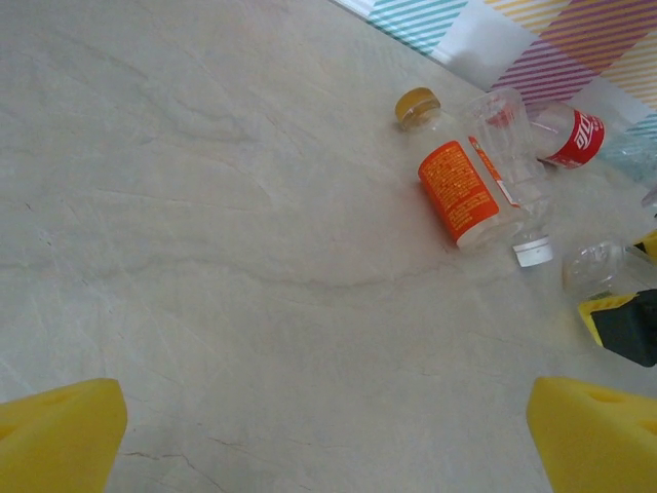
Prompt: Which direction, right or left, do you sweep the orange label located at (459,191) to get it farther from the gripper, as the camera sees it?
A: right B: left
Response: A

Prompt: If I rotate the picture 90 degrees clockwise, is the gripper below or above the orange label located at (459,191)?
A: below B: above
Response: B

